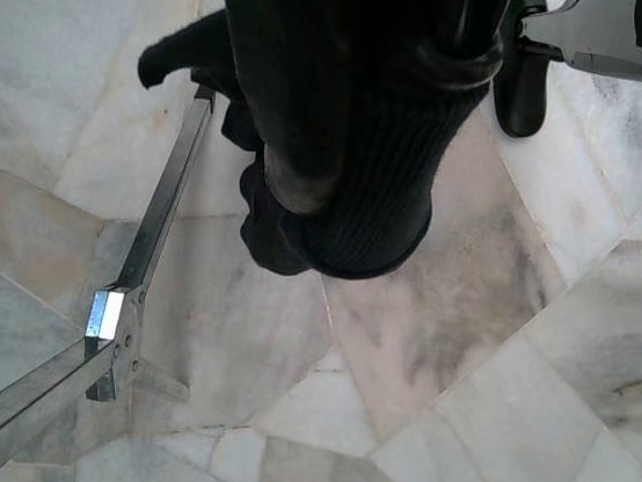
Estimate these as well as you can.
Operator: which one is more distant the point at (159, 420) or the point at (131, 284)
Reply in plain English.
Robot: It's the point at (159, 420).
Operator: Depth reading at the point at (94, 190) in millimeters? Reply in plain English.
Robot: I'd say 669 mm.
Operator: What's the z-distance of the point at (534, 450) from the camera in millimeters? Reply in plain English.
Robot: 731 mm, roughly.
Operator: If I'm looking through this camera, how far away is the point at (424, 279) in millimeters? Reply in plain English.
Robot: The depth is 698 mm.
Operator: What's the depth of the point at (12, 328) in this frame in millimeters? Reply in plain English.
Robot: About 696 mm.
